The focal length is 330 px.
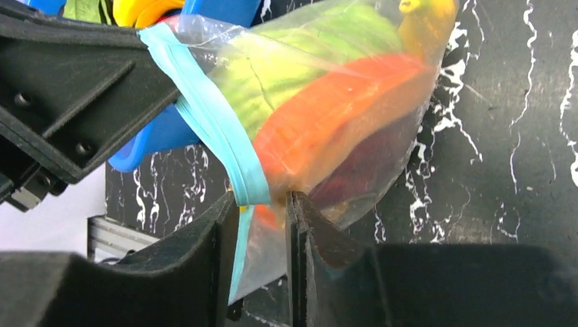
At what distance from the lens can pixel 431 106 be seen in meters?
0.33

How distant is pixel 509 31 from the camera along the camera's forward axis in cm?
29.5

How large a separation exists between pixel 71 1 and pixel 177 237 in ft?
1.83

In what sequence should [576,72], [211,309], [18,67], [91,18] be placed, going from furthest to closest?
[91,18], [576,72], [18,67], [211,309]

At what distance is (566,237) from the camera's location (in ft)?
0.92

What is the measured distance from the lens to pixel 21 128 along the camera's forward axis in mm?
130

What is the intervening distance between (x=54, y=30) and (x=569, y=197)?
0.37 metres

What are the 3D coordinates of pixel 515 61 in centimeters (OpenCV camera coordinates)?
(19.8, -8.9, 29.3)

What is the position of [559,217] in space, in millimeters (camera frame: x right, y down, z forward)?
(226, 45, 282)

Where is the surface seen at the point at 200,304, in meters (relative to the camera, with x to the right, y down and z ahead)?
(-0.019, 0.031, 0.072)

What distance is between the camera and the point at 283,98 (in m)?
0.15

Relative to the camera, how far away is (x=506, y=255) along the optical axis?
3.4 cm

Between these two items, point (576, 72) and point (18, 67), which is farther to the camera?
point (576, 72)

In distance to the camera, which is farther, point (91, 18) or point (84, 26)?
point (91, 18)

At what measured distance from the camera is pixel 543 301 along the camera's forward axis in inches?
1.23

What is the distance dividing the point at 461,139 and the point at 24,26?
1.083ft

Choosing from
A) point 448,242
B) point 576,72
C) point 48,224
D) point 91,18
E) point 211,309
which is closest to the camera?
point 211,309

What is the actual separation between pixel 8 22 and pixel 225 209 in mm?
109

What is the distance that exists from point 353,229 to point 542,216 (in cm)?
17.2

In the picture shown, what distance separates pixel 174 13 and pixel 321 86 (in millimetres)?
413

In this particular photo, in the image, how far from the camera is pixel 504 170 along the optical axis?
0.30 metres

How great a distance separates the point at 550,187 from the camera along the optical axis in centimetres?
28.4

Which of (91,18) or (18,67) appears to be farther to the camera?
(91,18)
